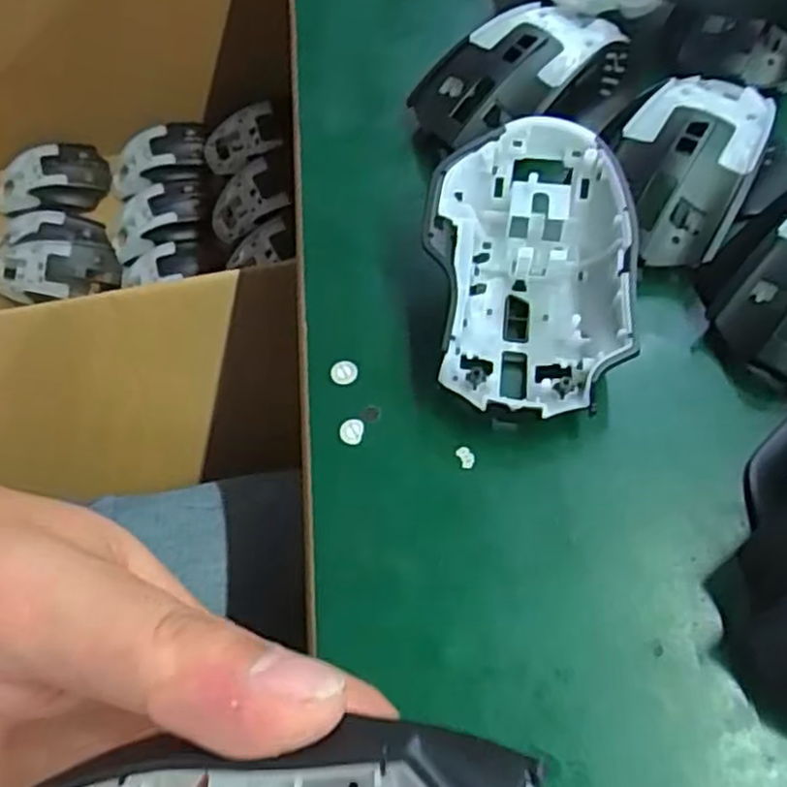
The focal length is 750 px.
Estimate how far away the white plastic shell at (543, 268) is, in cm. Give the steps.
Edge pixels: (545, 116), (545, 419)
Physical span ≈ 11.5 cm
Span in pixels = 419 - 116 = 303 px
Distance from the camera = focal length × physical span / span in pixels = 750 × 11.5 / 303 = 28.5 cm
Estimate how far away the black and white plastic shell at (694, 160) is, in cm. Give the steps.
Edge pixels: (694, 76), (694, 267)
Physical span ≈ 7.7 cm
Span in pixels = 267 - 76 = 191 px
Distance from the camera = focal length × physical span / span in pixels = 750 × 7.7 / 191 = 30.2 cm
